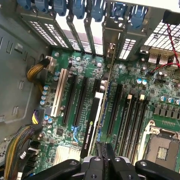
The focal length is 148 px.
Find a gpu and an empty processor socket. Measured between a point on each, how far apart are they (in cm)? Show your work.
Gpu: at (94, 124), depth ~ 19.0 cm
Empty processor socket: at (164, 148), depth ~ 25.1 cm
Difference in the image plane ~ 13.3 cm
Depth difference = 25.1 - 19.0 = 6.1 cm
Total distance = sqrt(difference in the image plane**2 + depth difference**2) = sqrt(13.3**2 + 6.1**2) = 14.6 cm
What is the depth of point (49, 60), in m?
0.233
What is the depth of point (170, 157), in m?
0.249
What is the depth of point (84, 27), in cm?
17.4
